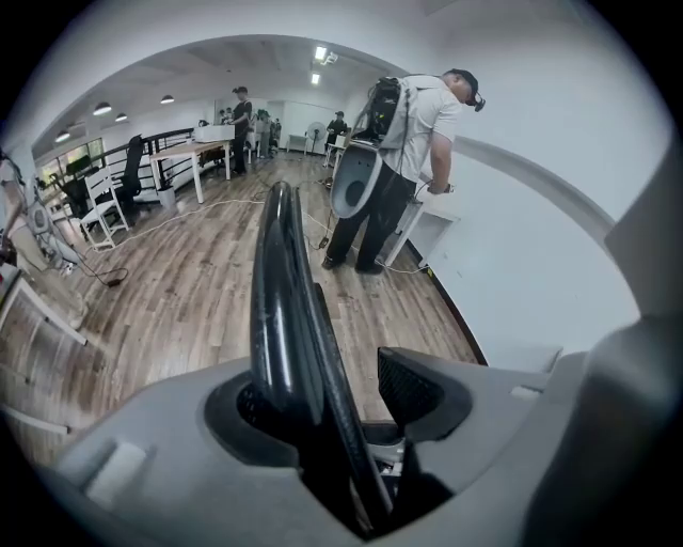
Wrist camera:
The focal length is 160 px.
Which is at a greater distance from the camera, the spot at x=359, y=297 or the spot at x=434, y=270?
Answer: the spot at x=434, y=270
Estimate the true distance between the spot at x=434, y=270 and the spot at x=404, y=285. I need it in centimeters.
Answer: 51 cm
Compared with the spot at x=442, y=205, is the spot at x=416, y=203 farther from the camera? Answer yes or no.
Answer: no
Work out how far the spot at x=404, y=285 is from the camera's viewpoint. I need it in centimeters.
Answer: 163 cm
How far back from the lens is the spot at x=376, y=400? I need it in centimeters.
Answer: 83 cm
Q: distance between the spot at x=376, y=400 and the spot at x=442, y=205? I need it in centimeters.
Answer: 197 cm
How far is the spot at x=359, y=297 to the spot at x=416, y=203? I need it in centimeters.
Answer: 99 cm
